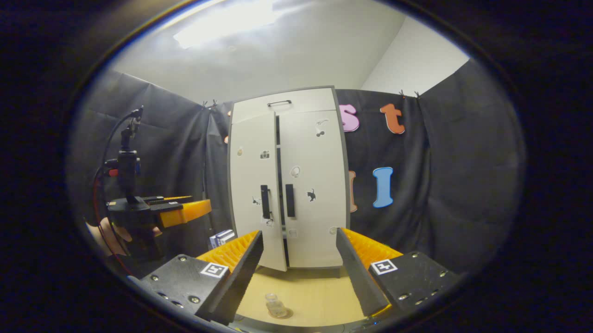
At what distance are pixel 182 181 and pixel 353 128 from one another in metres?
1.252

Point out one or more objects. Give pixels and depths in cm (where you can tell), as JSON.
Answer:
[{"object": "black vertical bar handle", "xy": [289, 200], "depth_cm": 55.2}, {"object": "small glass bottle", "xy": [274, 305]}, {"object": "ceiling", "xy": [278, 55]}, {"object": "wooden tabletop", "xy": [310, 292]}, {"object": "tall cabinet", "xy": [287, 180], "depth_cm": 57.5}]

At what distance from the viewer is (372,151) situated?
2.940 feet

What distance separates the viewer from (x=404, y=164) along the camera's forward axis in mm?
860

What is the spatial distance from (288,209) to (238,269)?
48.8 centimetres

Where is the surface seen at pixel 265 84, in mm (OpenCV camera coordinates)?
(-539, -1632, 2076)

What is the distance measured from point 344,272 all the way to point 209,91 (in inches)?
121.32

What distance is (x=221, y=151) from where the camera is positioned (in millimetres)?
994

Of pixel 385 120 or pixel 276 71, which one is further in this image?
pixel 276 71

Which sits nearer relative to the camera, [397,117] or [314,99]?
[314,99]

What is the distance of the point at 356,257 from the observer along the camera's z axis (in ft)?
0.279

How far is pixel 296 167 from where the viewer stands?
0.576 meters

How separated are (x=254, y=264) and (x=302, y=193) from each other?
46.5 centimetres

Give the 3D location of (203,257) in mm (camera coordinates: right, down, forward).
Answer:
(-72, 76, 77)

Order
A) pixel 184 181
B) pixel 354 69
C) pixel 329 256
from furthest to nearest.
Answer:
pixel 354 69, pixel 184 181, pixel 329 256

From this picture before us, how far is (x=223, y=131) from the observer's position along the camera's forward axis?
1005 millimetres

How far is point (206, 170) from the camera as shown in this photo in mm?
960

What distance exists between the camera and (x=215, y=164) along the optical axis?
3.190 ft
